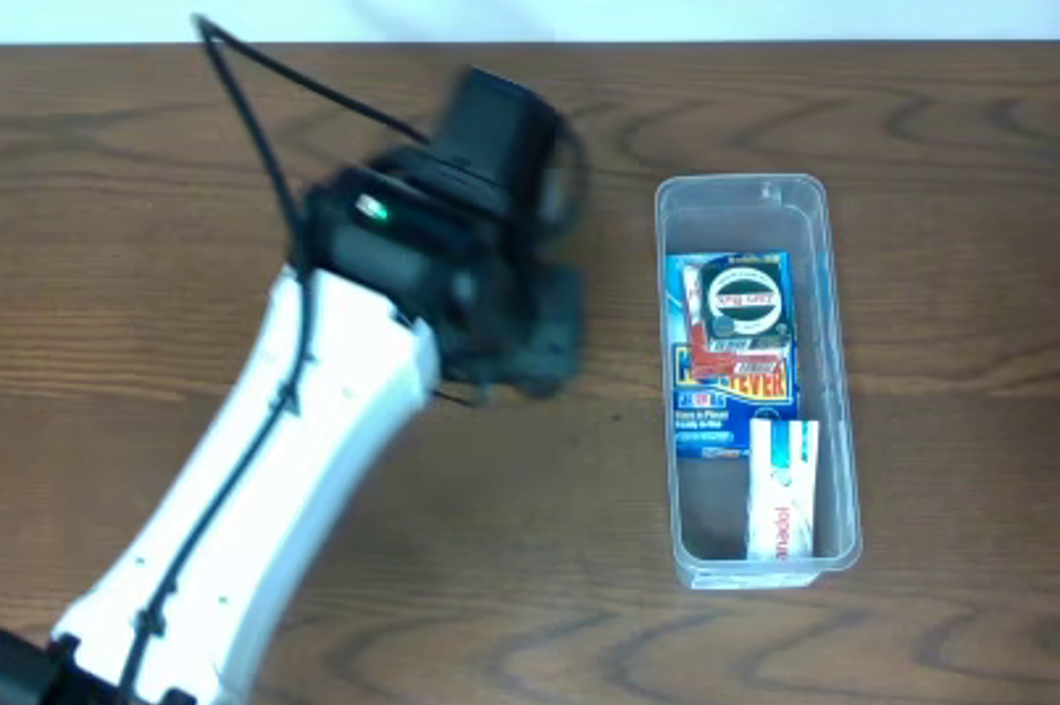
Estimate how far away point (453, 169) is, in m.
0.559
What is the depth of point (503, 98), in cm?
55.6
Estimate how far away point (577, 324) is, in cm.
66.8
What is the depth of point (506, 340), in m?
0.635
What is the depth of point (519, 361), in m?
0.674
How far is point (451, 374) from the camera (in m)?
0.687
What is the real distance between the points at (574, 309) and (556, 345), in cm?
2.3
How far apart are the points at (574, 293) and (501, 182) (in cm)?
11.8
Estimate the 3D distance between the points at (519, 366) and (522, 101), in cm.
16.4
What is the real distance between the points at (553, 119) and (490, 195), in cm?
5.7
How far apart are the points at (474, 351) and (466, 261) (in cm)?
12.1
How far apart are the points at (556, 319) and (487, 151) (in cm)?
13.5
